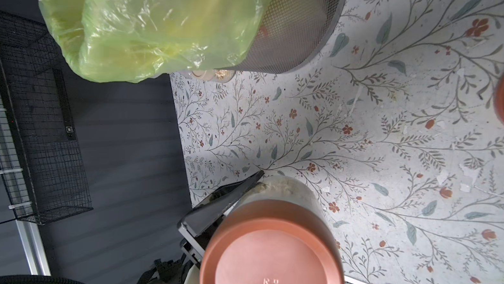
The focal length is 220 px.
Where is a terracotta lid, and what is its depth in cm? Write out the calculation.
Position in the image: (271, 274)
Endpoints: (200, 277), (342, 277)
Span in the image = 342 - 200 = 142 px
True span ~ 7.6 cm
Distance = focal length * true span / span in the image = 220 * 7.6 / 142 = 11.8 cm
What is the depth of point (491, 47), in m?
0.217
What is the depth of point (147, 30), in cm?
14.7
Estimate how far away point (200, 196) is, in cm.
69.2
